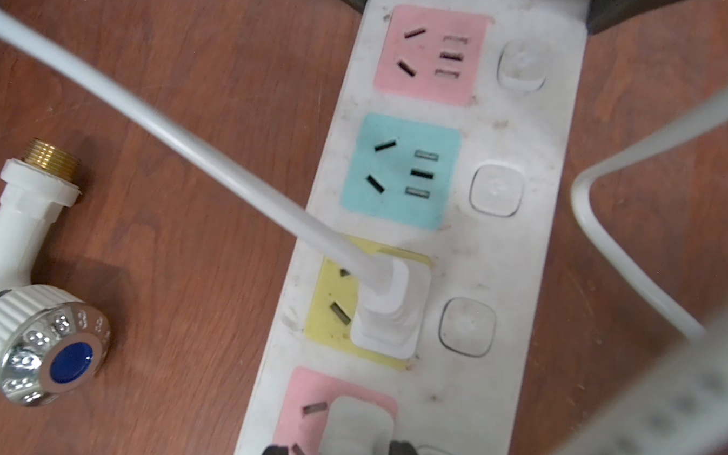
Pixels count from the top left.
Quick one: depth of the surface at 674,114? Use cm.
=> 15.0
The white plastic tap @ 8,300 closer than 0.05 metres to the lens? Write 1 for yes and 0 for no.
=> 0
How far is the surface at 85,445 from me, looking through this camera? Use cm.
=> 13.7
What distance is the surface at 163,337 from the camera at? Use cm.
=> 14.6
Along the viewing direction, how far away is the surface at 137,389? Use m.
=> 0.141
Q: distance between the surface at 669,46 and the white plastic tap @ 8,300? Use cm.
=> 26.8
